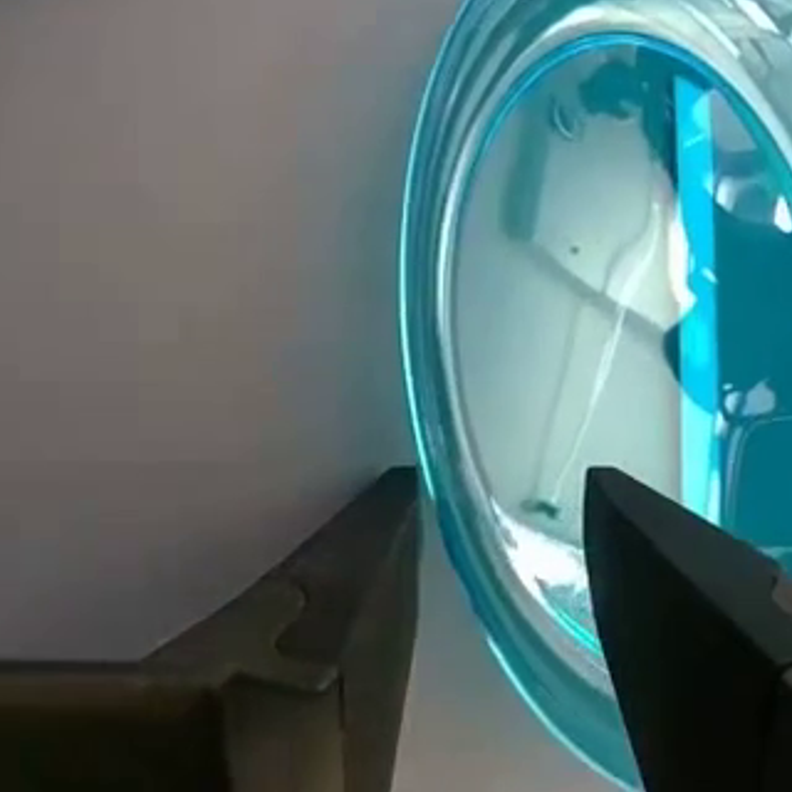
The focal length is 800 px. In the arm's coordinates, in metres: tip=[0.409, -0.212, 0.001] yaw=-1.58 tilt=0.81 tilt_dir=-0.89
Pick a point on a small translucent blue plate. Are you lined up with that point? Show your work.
Small translucent blue plate: at (689, 330)
Where the gripper would land, going straight down: (472, 498)
Error right in the image ≈ 0.061 m
Error up in the image ≈ 0.031 m
Image right, in the arm's axes = (cos(yaw), sin(yaw)) = (cos(-1.58), sin(-1.58)) = (-0.009, -1.000)
Image up, in the arm's axes = (-sin(yaw), cos(yaw)) = (1.000, -0.009)
Move = error right × image right + error up × image up = 0.061 × (-0.009, -1.000) + 0.031 × (1.000, -0.009) = (0.030, -0.061) m
Target = tip + move = (0.409, -0.212) + (0.030, -0.061) = (0.439, -0.273) m
Distance to move = √(0.030² + (-0.061)²) = 0.068 m
Lined up (within 0.02 m)? 0.068 ≥ 0.02, so no
